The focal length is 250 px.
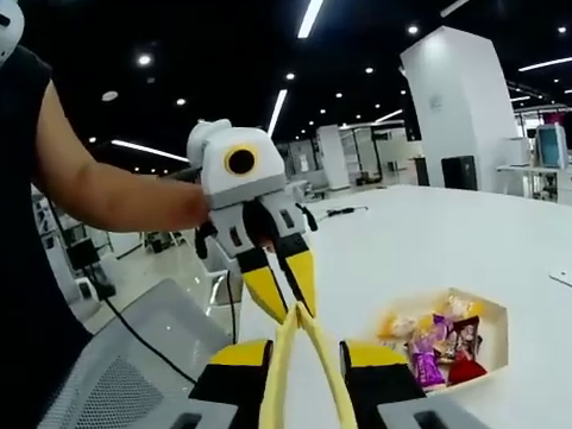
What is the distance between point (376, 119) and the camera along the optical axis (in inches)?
216.33

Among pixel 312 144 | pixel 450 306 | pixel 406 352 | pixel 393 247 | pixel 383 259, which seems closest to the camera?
pixel 406 352

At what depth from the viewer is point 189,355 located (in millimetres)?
304

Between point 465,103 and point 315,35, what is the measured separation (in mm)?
2009

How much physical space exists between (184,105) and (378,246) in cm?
444.0

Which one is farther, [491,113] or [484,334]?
[491,113]

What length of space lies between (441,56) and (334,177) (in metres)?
3.876

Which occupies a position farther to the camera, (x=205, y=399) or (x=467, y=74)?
(x=467, y=74)

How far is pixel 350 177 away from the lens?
5831mm

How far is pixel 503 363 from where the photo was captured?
0.156 meters

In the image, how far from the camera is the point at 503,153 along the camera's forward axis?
213.1 centimetres

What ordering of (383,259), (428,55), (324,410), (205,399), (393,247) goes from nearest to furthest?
(205,399) → (324,410) → (383,259) → (393,247) → (428,55)

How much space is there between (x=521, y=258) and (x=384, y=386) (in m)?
0.571

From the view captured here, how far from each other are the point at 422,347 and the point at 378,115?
624.9 centimetres

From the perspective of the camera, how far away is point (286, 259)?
0.190 meters

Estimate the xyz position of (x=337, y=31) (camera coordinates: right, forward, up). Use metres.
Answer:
(0.581, 2.539, 2.358)

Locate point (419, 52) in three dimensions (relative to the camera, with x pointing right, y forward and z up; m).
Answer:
(1.713, 2.525, 2.242)

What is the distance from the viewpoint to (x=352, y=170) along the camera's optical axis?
5794 mm

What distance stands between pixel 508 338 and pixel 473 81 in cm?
318.2

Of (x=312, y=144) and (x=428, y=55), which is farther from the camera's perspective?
(x=312, y=144)

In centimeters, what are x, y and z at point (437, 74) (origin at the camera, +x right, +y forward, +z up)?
(183.7, 239.2, 183.2)

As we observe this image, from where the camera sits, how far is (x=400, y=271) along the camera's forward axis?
0.504m

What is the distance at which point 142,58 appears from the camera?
2.223m
